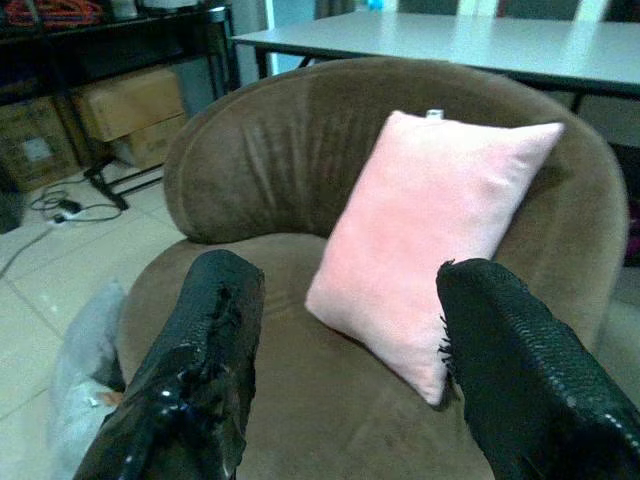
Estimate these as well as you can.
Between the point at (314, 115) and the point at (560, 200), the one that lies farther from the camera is the point at (314, 115).
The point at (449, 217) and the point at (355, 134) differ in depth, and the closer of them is the point at (449, 217).
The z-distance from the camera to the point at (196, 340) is 6.1 centimeters.
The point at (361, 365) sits 62.0 centimeters from the camera.
